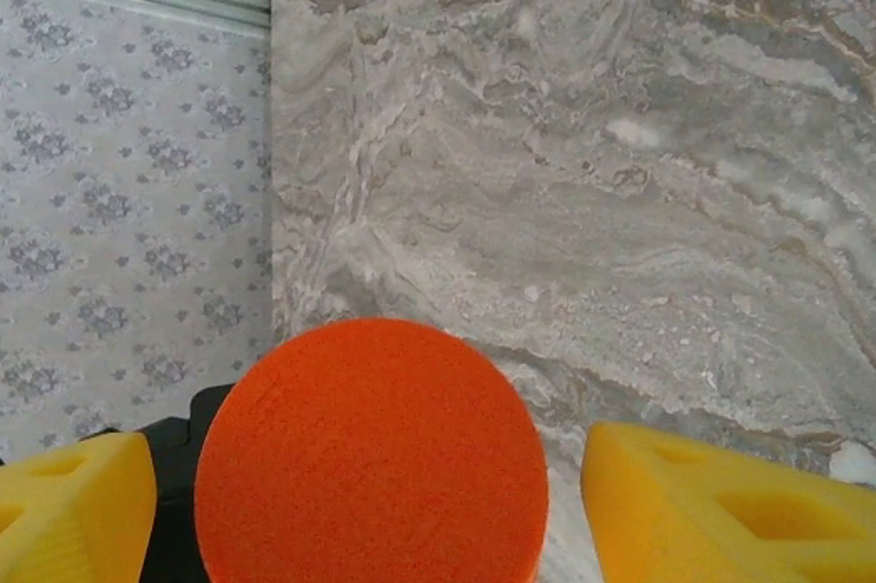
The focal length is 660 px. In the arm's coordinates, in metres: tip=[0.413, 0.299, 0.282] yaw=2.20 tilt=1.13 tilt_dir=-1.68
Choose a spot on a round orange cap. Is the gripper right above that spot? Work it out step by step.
Round orange cap: at (373, 471)
Spot straight below the gripper: (367, 459)
Offset right in the picture ~ 0.002 m
Offset up in the picture ~ -0.001 m
Picture right, in the arm's axes = (cos(yaw), sin(yaw)) = (cos(2.20), sin(2.20)) = (-0.589, 0.808)
Picture up, in the arm's axes = (-sin(yaw), cos(yaw)) = (-0.808, -0.589)
Move = offset right * picture right + offset up * picture up = 0.002 * (-0.589, 0.808) + (-0.001) * (-0.808, -0.589) = (0.000, 0.002) m
Goal = tip + move = (0.413, 0.299) + (0.000, 0.002) = (0.413, 0.301) m
Length of the move = sqrt(0.000**2 + 0.002**2) = 0.002 m
Lined up (within 0.02 m)? 0.002 < 0.02, so yes
